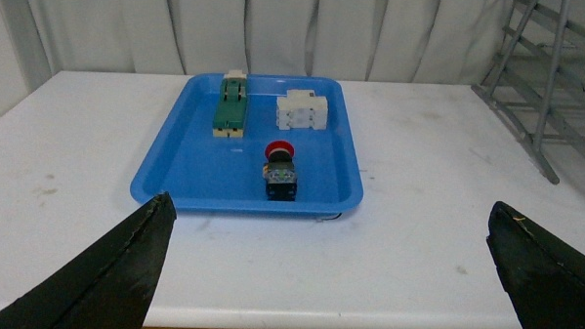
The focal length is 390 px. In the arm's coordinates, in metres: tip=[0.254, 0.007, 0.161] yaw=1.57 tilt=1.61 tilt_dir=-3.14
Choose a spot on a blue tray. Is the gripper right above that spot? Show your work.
Blue tray: at (188, 169)
Spot straight below the gripper: below the image
Gap right in the image ≈ -0.133 m
Gap up in the image ≈ 0.336 m
Image right, in the arm's axes = (cos(yaw), sin(yaw)) = (cos(1.57), sin(1.57)) = (0.001, 1.000)
Image up, in the arm's axes = (-sin(yaw), cos(yaw)) = (-1.000, 0.001)
Move = gap right × image right + gap up × image up = -0.133 × (0.001, 1.000) + 0.336 × (-1.000, 0.001) = (-0.336, -0.133) m
Goal = tip + move = (0.254, 0.007) + (-0.336, -0.133) = (-0.082, -0.126) m
Length of the move = √((-0.336)² + (-0.133)²) = 0.361 m
Lined up (within 0.02 m)? 0.361 ≥ 0.02, so no
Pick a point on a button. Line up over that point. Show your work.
Button: at (279, 169)
Spot straight below the gripper: below the image
Gap right in the image ≈ -0.013 m
Gap up in the image ≈ 0.299 m
Image right, in the arm's axes = (cos(yaw), sin(yaw)) = (cos(1.57), sin(1.57)) = (0.001, 1.000)
Image up, in the arm's axes = (-sin(yaw), cos(yaw)) = (-1.000, 0.001)
Move = gap right × image right + gap up × image up = -0.013 × (0.001, 1.000) + 0.299 × (-1.000, 0.001) = (-0.299, -0.013) m
Goal = tip + move = (0.254, 0.007) + (-0.299, -0.013) = (-0.045, -0.006) m
Length of the move = √((-0.299)² + (-0.013)²) = 0.299 m
Lined up already (within 0.02 m)? 0.299 ≥ 0.02, so no
